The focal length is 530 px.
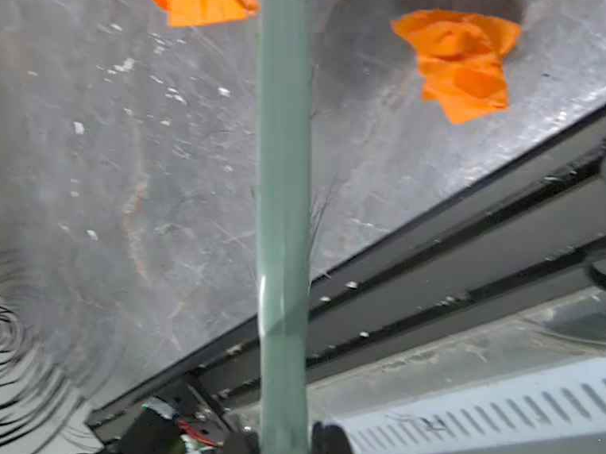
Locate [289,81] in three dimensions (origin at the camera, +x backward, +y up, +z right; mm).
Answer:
(-94, 25, -3)

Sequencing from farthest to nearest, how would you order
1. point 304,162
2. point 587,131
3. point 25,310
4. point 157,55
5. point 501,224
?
point 25,310 → point 157,55 → point 501,224 → point 587,131 → point 304,162

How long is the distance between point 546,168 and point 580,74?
0.040m

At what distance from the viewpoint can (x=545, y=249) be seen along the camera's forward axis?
0.240 metres

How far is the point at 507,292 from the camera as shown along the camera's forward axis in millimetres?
261

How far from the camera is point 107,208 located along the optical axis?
17.33 inches

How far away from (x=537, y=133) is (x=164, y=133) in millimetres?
226

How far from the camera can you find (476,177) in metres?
0.236

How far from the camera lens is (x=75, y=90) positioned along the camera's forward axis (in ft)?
1.217

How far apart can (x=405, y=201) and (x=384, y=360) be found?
0.116m

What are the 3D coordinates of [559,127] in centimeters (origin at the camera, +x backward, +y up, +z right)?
(-20.5, 3.7, 9.8)

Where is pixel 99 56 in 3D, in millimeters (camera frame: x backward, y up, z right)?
(-335, 106, -134)

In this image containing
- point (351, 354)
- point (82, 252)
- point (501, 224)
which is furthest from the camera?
point (82, 252)

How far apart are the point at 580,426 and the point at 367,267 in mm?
125

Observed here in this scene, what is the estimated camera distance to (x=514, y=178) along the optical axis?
22.6 cm

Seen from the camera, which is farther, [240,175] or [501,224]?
[240,175]

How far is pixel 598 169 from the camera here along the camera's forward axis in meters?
0.208

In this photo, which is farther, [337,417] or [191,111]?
[337,417]

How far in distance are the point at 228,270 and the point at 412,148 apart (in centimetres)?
18.8

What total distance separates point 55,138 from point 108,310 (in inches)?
7.76

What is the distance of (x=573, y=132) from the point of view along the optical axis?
0.203 meters

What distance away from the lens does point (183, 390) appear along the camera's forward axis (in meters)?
0.528

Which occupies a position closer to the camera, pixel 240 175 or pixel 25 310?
pixel 240 175
